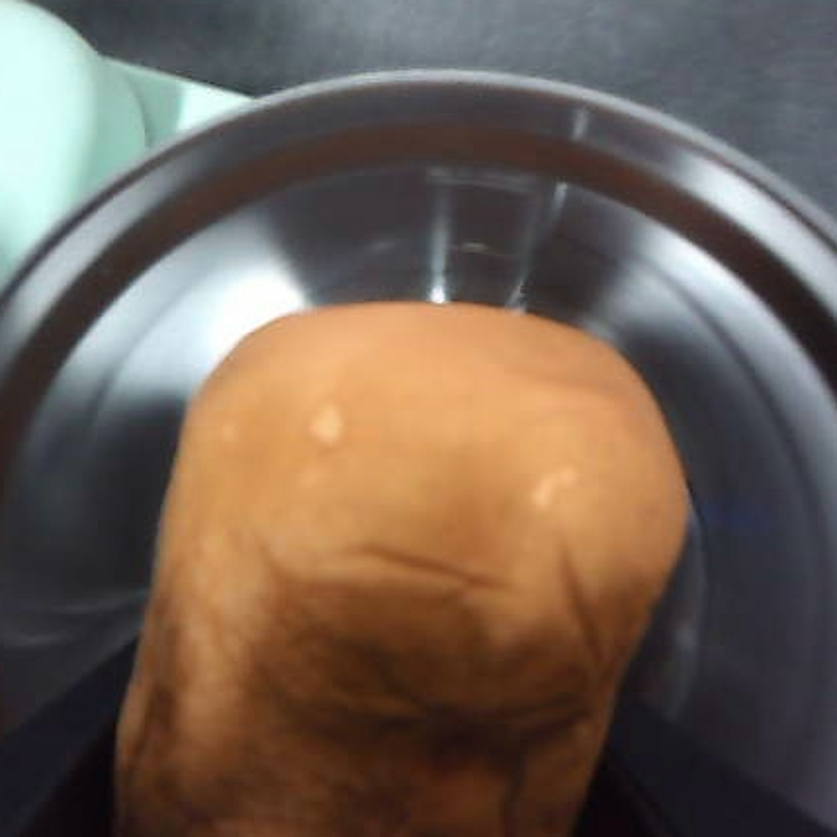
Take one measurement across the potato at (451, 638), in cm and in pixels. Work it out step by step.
Actual size ≈ 4.2 cm
Endpoints: (155, 576), (622, 675)
Apparent size = sqrt((622 - 155)^2 + (675 - 576)^2) = 477 px
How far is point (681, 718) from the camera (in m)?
0.141
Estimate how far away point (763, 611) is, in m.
0.135
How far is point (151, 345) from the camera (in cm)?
13.1
